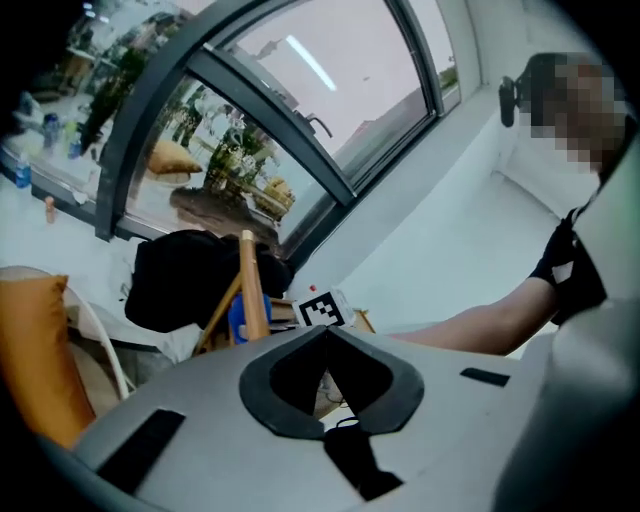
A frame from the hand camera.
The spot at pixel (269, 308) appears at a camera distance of 27.2 cm.
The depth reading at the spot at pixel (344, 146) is 58.2 cm.
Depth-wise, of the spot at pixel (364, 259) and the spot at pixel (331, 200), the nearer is the spot at pixel (364, 259).
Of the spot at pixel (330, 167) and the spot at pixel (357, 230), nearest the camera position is the spot at pixel (330, 167).
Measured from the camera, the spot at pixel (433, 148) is 58.1 cm away.
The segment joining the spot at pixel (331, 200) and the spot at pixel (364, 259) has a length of 40.6 cm.
